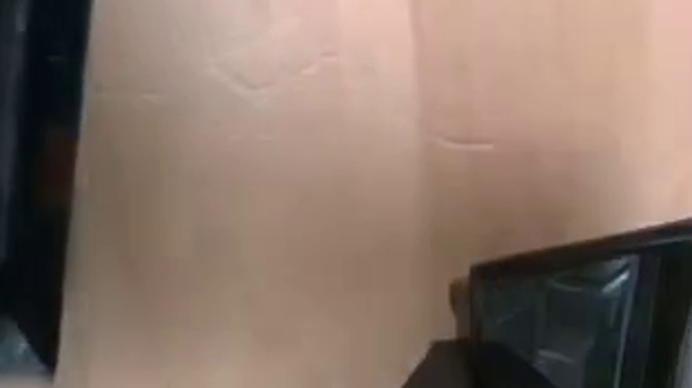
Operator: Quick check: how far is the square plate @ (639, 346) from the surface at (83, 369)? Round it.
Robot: 9 centimeters
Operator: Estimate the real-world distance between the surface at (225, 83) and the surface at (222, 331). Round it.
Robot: 4 centimeters
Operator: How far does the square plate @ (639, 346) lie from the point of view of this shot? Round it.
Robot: 12 centimeters
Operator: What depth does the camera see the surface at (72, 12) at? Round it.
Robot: 10 centimeters
